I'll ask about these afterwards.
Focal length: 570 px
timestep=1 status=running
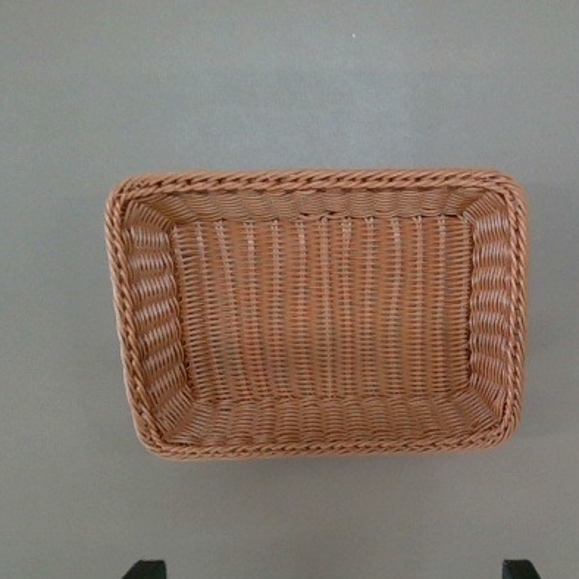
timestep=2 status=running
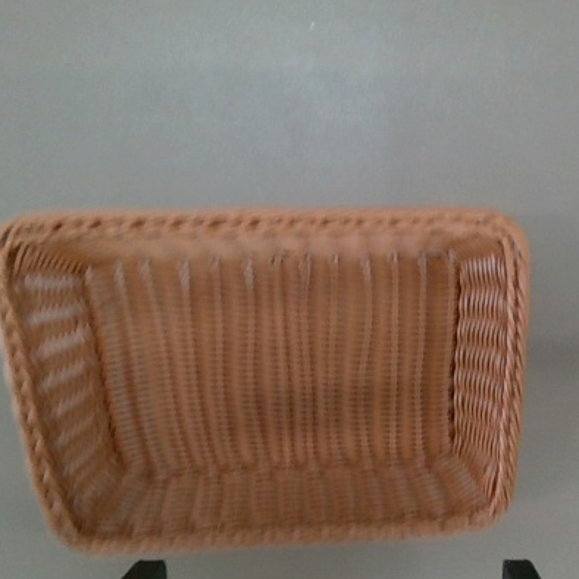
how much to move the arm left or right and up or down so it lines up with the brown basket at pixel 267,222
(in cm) left 5.5 cm / up 12.9 cm
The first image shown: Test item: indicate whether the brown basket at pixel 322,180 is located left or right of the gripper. left
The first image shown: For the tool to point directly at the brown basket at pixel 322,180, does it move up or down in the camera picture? up
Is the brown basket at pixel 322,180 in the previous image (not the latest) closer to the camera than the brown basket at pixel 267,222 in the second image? no
